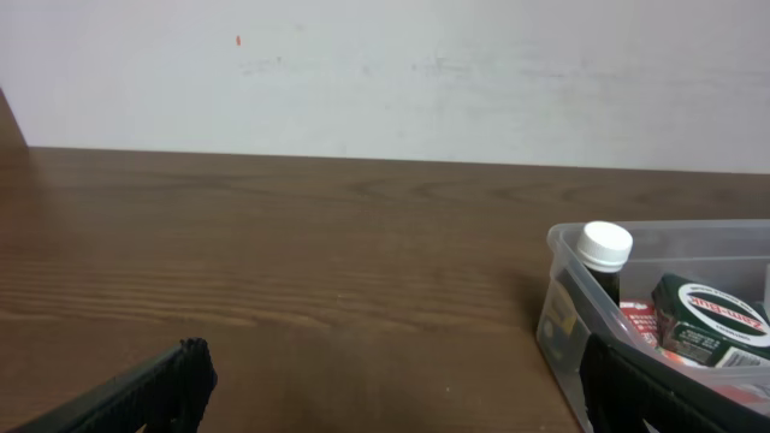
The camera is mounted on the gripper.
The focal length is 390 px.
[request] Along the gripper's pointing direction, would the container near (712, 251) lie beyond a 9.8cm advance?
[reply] Yes
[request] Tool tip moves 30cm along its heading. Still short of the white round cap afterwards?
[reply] No
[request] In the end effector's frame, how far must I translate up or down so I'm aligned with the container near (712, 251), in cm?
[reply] Down 8.9cm
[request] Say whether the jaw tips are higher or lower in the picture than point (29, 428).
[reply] Higher
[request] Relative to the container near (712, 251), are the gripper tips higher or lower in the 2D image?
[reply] Lower
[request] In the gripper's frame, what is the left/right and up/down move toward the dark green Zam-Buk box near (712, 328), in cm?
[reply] Right 20.7cm / down 10.0cm
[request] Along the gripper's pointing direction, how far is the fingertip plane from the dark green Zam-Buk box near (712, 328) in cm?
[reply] Approximately 12.0cm
